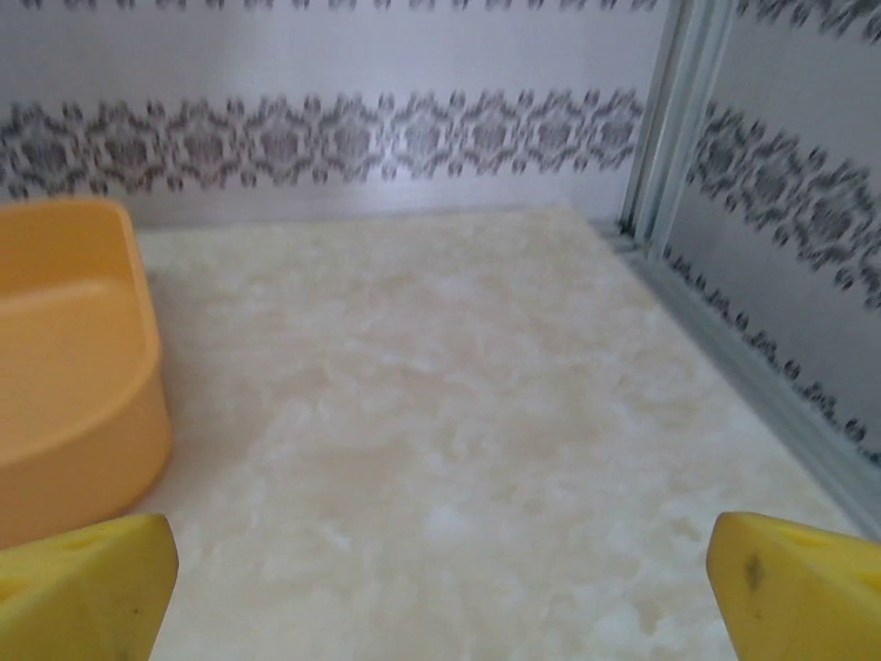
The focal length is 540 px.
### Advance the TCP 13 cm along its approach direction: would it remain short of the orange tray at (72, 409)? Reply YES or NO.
YES.

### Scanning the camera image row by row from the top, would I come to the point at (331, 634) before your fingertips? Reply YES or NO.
NO.

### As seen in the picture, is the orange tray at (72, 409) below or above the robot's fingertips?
Above.

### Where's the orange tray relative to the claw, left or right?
Left.

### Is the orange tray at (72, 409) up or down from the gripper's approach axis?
Down.

